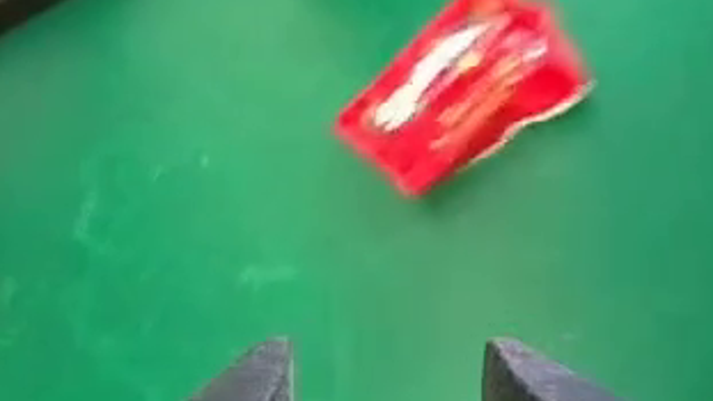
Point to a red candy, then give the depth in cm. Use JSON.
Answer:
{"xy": [466, 76], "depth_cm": 26.1}

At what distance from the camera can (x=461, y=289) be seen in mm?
244

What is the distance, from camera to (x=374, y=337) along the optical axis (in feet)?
0.822

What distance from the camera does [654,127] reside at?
0.787 ft

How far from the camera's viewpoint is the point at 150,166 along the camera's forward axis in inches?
12.95

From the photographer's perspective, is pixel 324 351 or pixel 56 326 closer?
pixel 324 351

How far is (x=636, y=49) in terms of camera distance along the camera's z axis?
25.4 cm

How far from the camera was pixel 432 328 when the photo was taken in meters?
0.243

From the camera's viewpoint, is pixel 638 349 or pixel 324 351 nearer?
pixel 638 349

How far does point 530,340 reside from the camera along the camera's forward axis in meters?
0.228

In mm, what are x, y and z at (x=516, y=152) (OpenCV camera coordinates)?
(54, -16, 256)

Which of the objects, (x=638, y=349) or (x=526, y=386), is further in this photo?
(x=638, y=349)

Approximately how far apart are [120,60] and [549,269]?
238 mm

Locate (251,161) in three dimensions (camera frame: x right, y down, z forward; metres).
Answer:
(-0.043, -0.016, 0.305)

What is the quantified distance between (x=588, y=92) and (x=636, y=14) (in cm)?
3.2

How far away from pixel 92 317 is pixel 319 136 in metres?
0.122

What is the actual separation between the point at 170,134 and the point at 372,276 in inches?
4.99

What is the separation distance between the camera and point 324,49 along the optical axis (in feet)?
1.026
